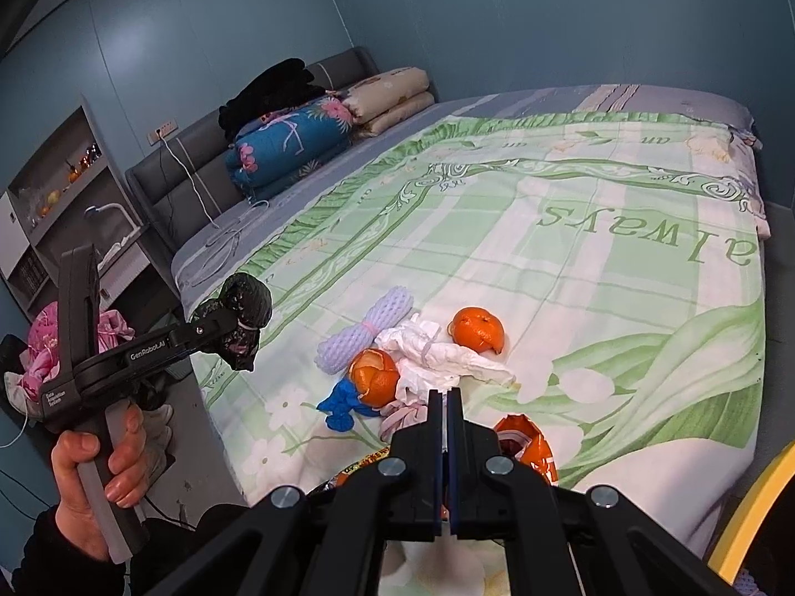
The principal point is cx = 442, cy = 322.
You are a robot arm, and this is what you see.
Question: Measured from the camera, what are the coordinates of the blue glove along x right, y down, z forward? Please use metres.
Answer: (-0.109, 0.099, 0.346)

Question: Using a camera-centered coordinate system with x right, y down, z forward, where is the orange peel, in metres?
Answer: (-0.061, 0.060, 0.313)

